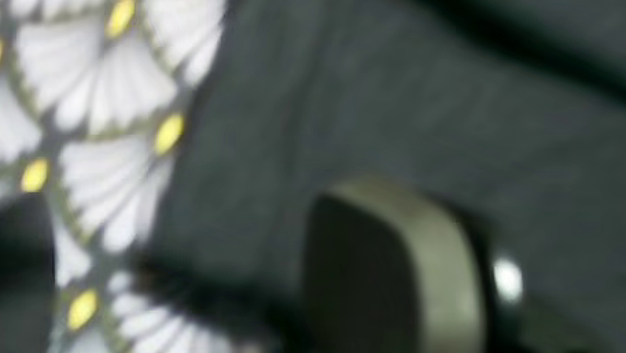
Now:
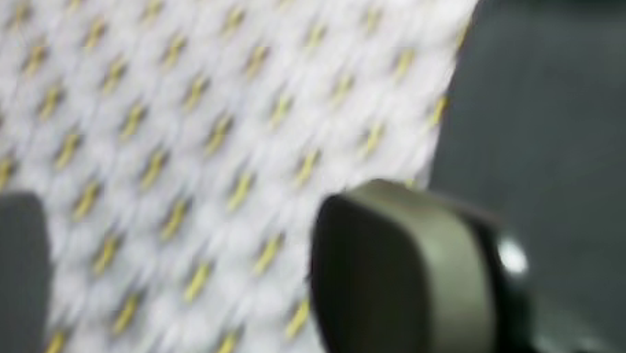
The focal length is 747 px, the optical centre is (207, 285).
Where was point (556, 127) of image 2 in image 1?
[436, 37]
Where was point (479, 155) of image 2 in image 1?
[301, 76]
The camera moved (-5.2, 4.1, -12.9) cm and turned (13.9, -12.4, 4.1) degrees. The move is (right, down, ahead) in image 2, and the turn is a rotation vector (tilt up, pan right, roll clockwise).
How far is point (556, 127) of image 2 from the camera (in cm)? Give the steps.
Match in image 1: (436, 37)
Lens distortion: small
Without the rotation = (436, 37) rotated by (-13.9, 12.4, -4.1) degrees = (597, 192)
Disparity in y = 192 - 127 = 65 px
Pixels from centre = 192 - 285 = -93 px
Depth = (focal length * move down - pixels from centre * move ahead) / disparity = (747 * 4.1 - (-93) * (-12.9)) / 65 = (3062.7 - 1199.7) / 65 = 1863 / 65 = 28.7 cm
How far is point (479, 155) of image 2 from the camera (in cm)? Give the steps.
Match in image 1: (301, 76)
Lens distortion: small
Without the rotation = (301, 76) rotated by (-13.9, 12.4, -4.1) degrees = (457, 245)
Disparity in y = 245 - 155 = 90 px
Pixels from centre = 245 - 285 = -40 px
Depth = (focal length * move down - pixels from centre * move ahead) / disparity = (747 * 4.1 - (-40) * (-12.9)) / 90 = (3062.7 - 516) / 90 = 2546.7 / 90 = 28.3 cm
